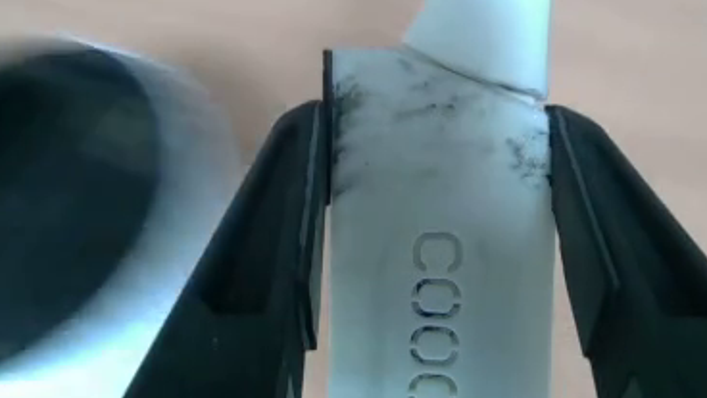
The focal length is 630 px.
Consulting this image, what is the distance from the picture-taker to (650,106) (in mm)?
534

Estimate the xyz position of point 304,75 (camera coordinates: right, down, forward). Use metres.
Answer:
(-0.045, -0.113, 0.569)

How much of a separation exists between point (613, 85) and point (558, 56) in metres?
0.056

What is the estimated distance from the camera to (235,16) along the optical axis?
2.029 feet

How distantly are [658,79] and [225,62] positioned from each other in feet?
1.320

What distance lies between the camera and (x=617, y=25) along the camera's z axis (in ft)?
1.882

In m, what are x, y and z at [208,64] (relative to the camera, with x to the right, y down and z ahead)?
(-0.135, -0.126, 0.581)

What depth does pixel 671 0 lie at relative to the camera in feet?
1.929

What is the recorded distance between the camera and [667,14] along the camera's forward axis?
584 millimetres

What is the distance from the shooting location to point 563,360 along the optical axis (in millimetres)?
394

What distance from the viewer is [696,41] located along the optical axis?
1.881 ft

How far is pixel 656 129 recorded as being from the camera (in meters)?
0.519

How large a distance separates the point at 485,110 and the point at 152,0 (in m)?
0.583

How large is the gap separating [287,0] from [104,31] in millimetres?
181

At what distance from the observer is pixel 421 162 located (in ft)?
0.437

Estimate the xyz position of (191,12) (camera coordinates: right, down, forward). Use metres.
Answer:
(-0.164, -0.189, 0.624)
